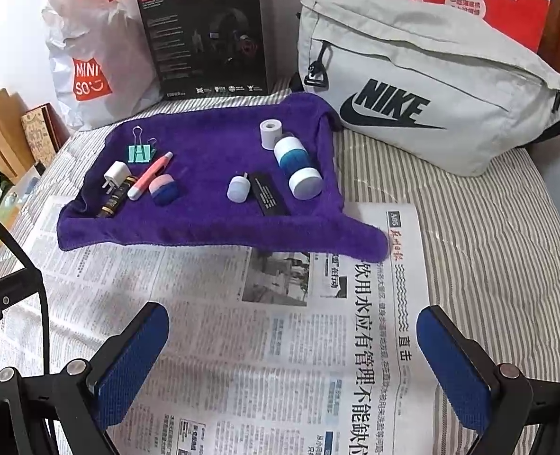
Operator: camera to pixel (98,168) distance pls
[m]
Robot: 0.360 meters.
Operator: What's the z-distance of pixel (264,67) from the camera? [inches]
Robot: 17.2 inches.
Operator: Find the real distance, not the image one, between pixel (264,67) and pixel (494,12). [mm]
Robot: 403 millimeters.
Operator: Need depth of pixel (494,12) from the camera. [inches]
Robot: 10.3 inches.
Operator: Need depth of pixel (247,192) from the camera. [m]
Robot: 0.322 meters.
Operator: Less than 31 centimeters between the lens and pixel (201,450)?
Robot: Yes.
